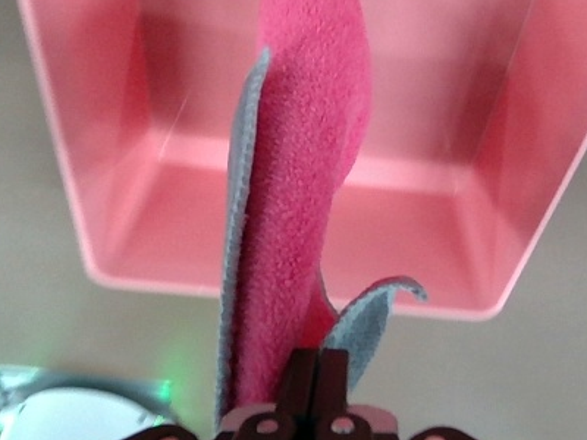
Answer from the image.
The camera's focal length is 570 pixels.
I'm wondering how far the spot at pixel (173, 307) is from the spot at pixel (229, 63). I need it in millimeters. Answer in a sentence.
The estimated distance from the spot at pixel (173, 307) to the spot at pixel (229, 63) is 261 mm.
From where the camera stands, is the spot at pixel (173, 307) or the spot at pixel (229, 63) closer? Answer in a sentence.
In the depth comparison of the spot at pixel (173, 307) and the spot at pixel (229, 63), the closer one is the spot at pixel (229, 63).
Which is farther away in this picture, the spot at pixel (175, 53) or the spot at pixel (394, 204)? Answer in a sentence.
Between the spot at pixel (175, 53) and the spot at pixel (394, 204), the one lying at greater depth is the spot at pixel (394, 204).
